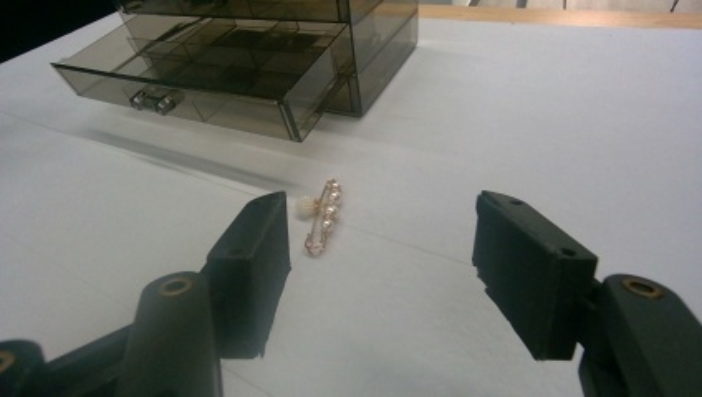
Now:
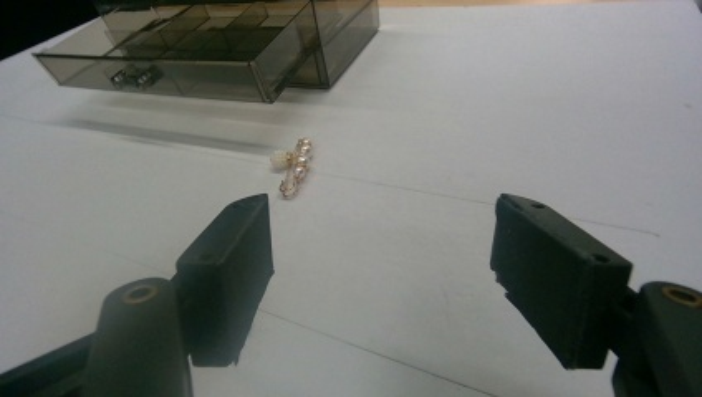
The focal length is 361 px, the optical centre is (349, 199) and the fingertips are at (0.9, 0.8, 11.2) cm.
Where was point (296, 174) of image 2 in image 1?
[324, 228]
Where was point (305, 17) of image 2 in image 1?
[342, 44]
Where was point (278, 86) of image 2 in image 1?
[308, 123]
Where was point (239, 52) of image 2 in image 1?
[266, 72]
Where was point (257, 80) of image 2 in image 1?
[286, 118]
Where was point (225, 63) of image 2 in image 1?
[252, 99]
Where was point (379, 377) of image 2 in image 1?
out of view
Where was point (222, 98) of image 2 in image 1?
[246, 130]
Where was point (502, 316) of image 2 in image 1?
out of view
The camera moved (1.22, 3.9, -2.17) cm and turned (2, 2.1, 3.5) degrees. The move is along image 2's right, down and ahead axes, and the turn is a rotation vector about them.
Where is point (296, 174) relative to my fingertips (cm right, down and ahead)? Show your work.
Same point in image 1: (324, 228)
Lens distortion: small
With the camera's turn undone = (324, 228) rotated by (-2, -2.1, -3.5) degrees = (313, 243)
Disparity in y = 243 - 174 = 69 px
Pixels from centre = 243 - 199 = 44 px
Depth = (focal length × move down - pixels from centre × move ahead) / disparity = (361 × 3.9 - 44 × (-2.17)) / 69 = (1407.9 - (-95.48)) / 69 = 1503.38 / 69 = 21.8 cm
Right of the camera = (x - centre x) × depth / focal length = (296 - 349) × 21.8 / 361 = -3.2 cm
Down from the camera = (y - centre y) × depth / focal length = (174 - 199) × 21.8 / 361 = -1.5 cm
From the fingertips = (right, down, depth) - fingertips = (-3.2, -1.5, 21.8) - (0.9, 0.8, 11.2) = (-4.1, -2.3, 10.6) cm
Between the fingers? no
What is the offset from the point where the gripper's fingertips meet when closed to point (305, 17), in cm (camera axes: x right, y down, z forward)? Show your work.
Same point in image 1: (342, 44)
Lens distortion: small
With the camera's turn undone = (342, 44) rotated by (-2, -2.1, -3.5) degrees = (320, 60)
Disparity in y = 60 - 17 = 43 px
Pixels from centre = 60 - 199 = -139 px
Depth = (focal length × move down - pixels from centre × move ahead) / disparity = (361 × 3.9 - (-139) × (-2.17)) / 43 = (1407.9 - 301.63) / 43 = 1106.27 / 43 = 25.7 cm
Right of the camera = (x - centre x) × depth / focal length = (305 - 349) × 25.7 / 361 = -3.1 cm
Down from the camera = (y - centre y) × depth / focal length = (17 - 199) × 25.7 / 361 = -13.0 cm
From the fingertips = (right, down, depth) - fingertips = (-3.1, -13.0, 25.7) - (0.9, 0.8, 11.2) = (-4.0, -13.8, 14.5) cm
Between the fingers? no
